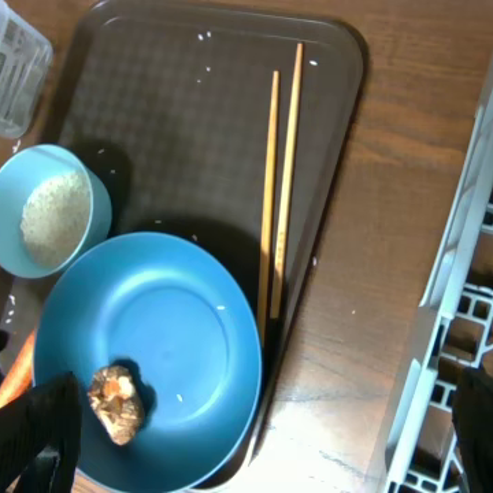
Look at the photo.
### If this picture were rotated 90 degrees clockwise, which of the carrot @ (18,381) or the light-blue cup @ (45,162) would be further left? Answer in JSON.
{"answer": "the carrot"}

### To push the carrot @ (18,381) away from the gripper, which side of it should your hand go on, left or right, as seen from the camera? Answer in JSON.
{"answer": "right"}

